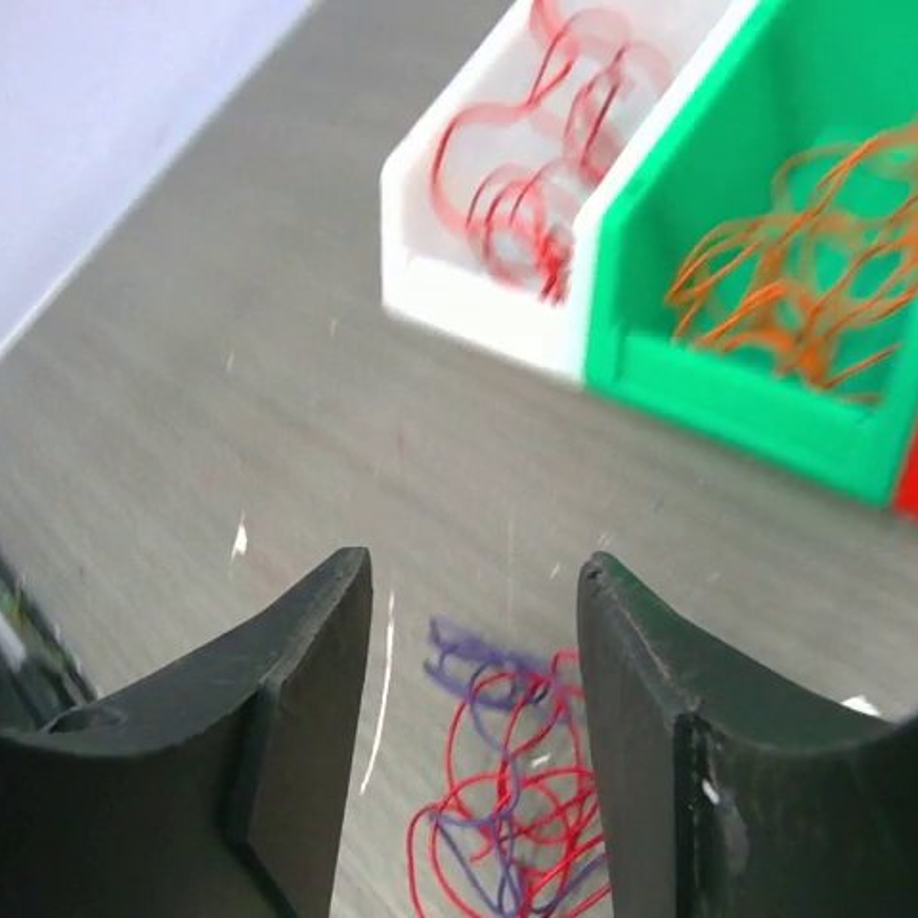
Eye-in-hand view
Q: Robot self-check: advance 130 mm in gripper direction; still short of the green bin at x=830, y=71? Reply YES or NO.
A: YES.
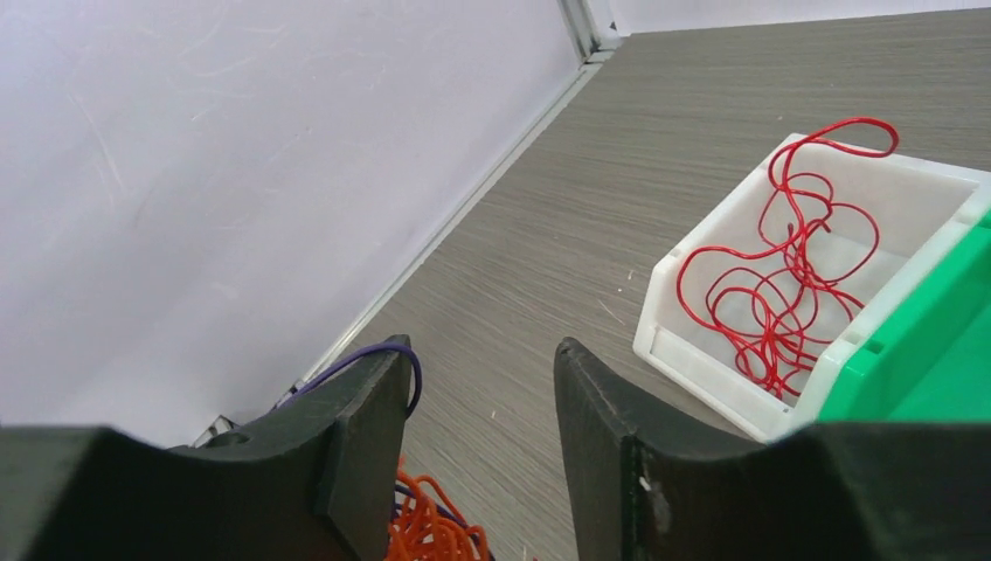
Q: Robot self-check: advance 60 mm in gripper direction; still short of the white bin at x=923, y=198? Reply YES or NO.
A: YES.
